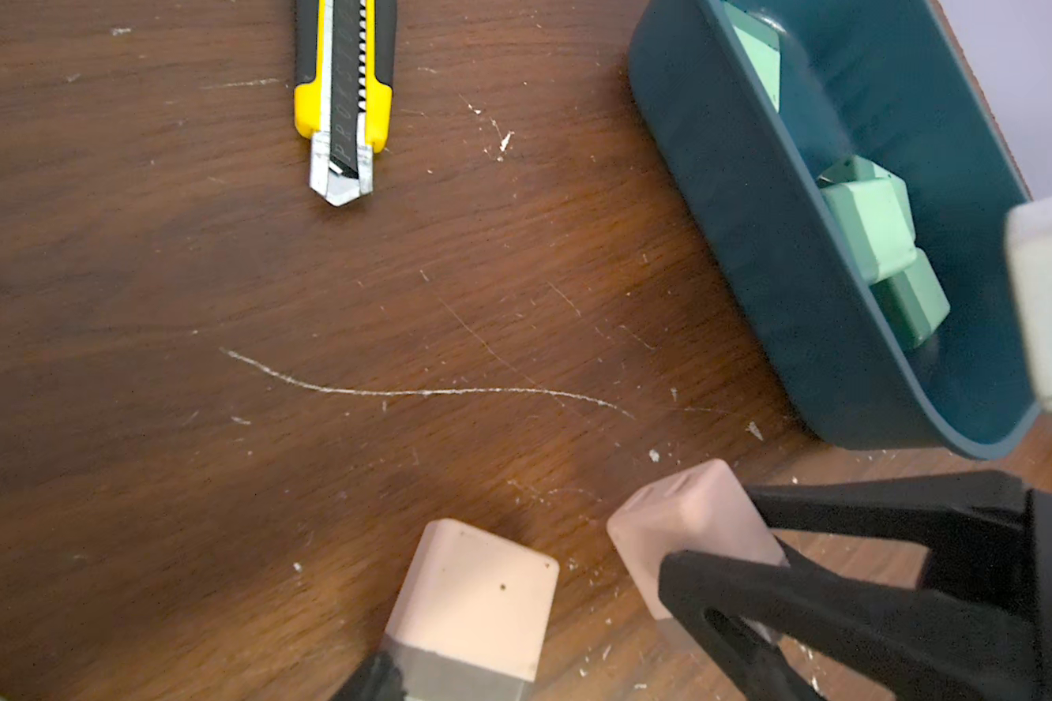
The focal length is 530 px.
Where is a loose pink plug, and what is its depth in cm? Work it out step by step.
Pixel: (474, 615)
Opposite edges: (385, 631), (531, 687)
Span in the image = sqrt((531 - 385)^2 + (687 - 631)^2) = 156 px
Real span ≈ 4.2 cm
Distance from the camera = focal length * real span / span in the image = 530 * 4.2 / 156 = 14.3 cm
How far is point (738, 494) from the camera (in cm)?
15.6
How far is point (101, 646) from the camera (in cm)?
12.9
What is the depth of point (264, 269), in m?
0.166
